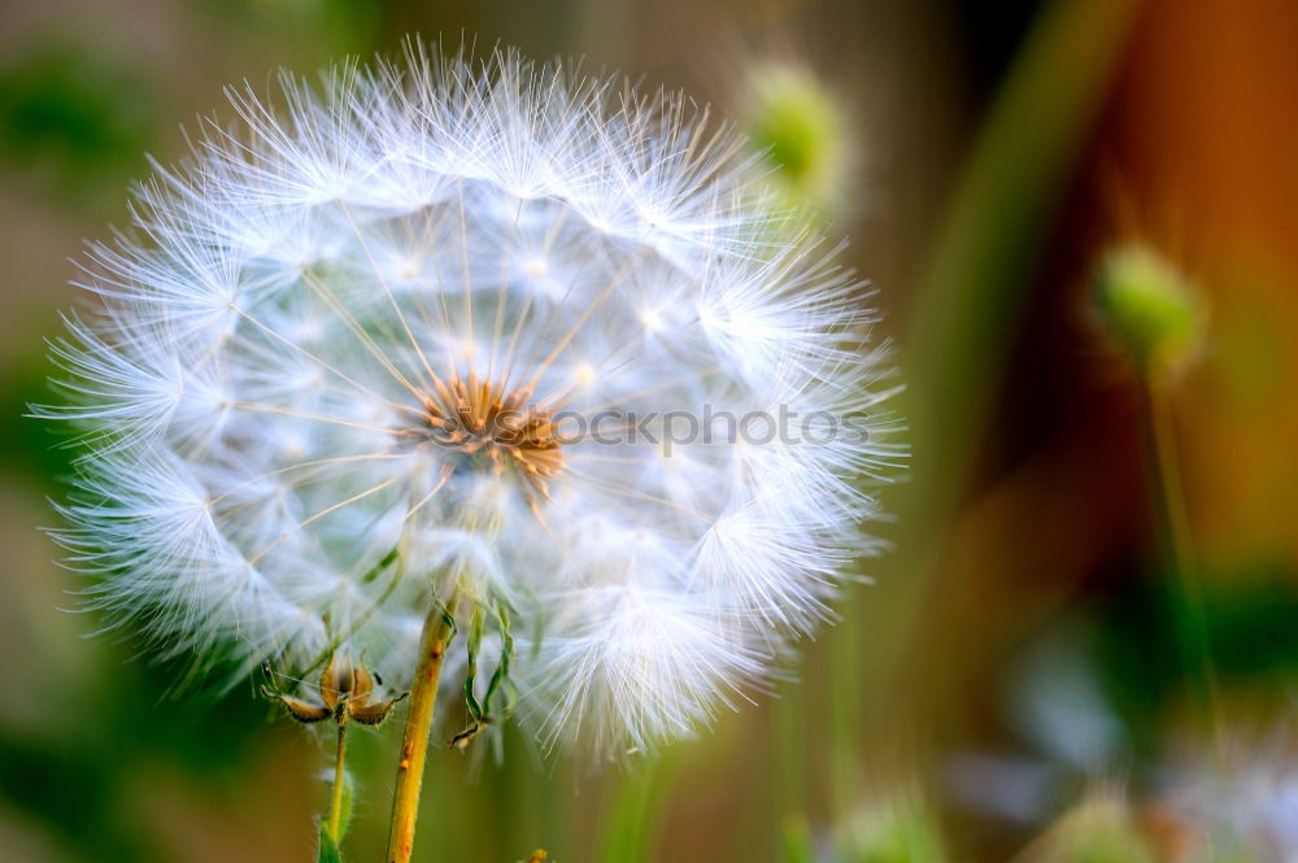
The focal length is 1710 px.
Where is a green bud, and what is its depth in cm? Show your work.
Position in the image: (798, 134)
Endpoints: (769, 65), (832, 213)
Apparent size = √((832 − 769)² + (213 − 65)²) = 161 px
Physical size ≈ 1.4 cm
Distance = focal length × physical size ÷ apparent size = 1710 × 1.4 ÷ 161 = 14.9 cm
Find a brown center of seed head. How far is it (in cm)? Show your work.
Position in the image: (493, 430)
Endpoints: (425, 395), (562, 465)
Apparent size = √((562 − 425)² + (465 − 395)²) = 154 px
Physical size ≈ 1.1 cm
Distance = focal length × physical size ÷ apparent size = 1710 × 1.1 ÷ 154 = 12.2 cm
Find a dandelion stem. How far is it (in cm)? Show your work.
Position in the image: (1177, 544)
Endpoints: (1146, 370), (1211, 726)
Apparent size = √((1211 − 1146)² + (726 − 370)²) = 362 px
Physical size ≈ 2.8 cm
Distance = focal length × physical size ÷ apparent size = 1710 × 2.8 ÷ 362 = 13.2 cm
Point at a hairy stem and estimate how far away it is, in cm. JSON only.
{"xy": [338, 784], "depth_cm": 10.0}
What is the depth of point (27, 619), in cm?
16.5
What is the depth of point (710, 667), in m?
0.11
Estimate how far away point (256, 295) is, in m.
0.12
